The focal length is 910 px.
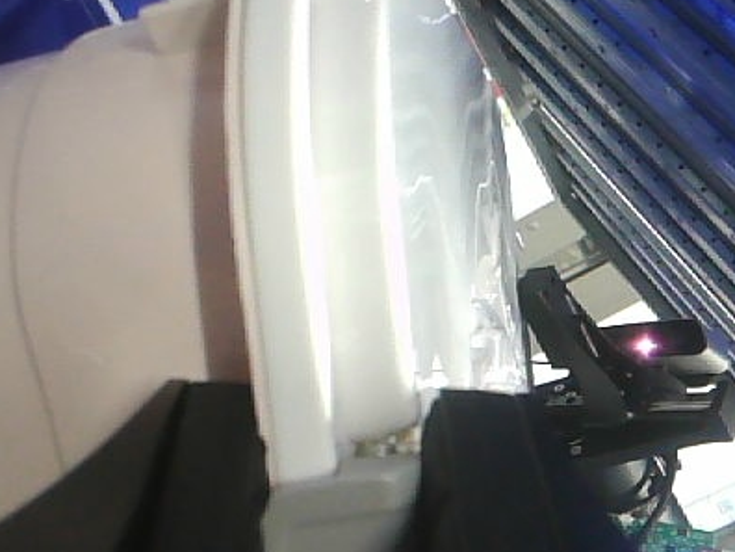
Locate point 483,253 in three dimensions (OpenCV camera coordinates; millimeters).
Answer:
(21, -4, 172)

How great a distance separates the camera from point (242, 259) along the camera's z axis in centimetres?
10.9

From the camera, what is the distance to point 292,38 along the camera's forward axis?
0.114 meters

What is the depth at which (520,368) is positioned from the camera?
20.3 centimetres

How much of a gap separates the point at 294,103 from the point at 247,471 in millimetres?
44

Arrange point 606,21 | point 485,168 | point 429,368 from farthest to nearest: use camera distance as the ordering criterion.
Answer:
point 606,21
point 485,168
point 429,368

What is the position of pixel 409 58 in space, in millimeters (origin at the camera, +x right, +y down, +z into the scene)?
(6, -31, 133)

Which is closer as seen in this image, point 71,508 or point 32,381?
point 71,508

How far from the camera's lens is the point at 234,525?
0.090 m

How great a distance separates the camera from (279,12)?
11.6cm

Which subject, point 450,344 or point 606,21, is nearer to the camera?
point 450,344

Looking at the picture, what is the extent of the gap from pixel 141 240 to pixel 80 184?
0.014 m

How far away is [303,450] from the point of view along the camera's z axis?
4.07 inches

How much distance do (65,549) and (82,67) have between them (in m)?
0.094

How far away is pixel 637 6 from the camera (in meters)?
0.745

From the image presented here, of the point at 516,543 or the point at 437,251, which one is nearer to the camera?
the point at 516,543

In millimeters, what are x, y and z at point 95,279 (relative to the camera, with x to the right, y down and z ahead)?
(-40, 1, 133)

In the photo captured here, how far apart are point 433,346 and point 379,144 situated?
1.14 inches

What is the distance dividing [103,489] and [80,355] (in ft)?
0.162

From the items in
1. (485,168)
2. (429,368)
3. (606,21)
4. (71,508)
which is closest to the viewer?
(71,508)

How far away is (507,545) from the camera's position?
85 millimetres

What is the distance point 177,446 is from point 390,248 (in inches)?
1.33

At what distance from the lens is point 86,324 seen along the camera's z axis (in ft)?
0.438
